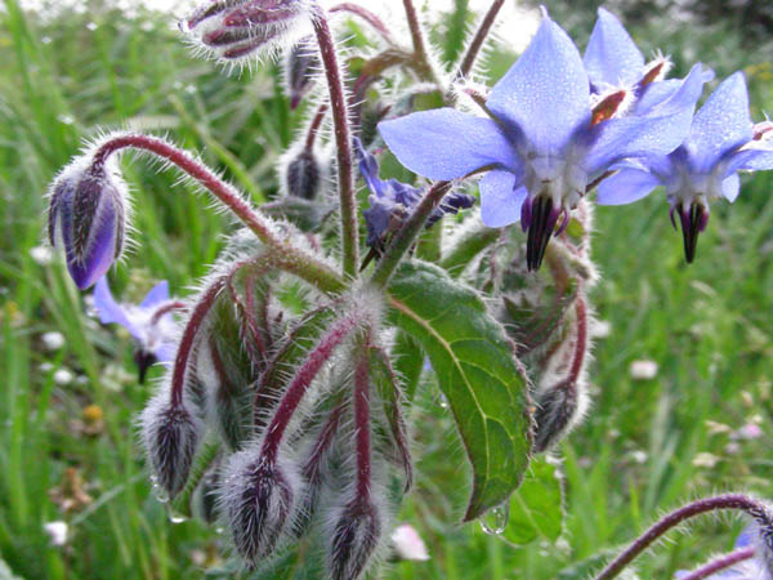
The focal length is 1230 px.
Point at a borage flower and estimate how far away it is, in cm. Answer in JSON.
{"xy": [536, 139], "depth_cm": 11.0}
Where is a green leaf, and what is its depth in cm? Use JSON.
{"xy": [469, 377], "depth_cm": 12.5}
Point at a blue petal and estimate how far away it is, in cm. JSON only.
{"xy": [447, 143], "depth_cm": 10.9}
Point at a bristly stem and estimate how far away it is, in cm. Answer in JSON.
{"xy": [342, 145], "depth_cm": 12.8}
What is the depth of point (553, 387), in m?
0.138
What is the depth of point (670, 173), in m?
0.122
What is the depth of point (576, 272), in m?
0.135
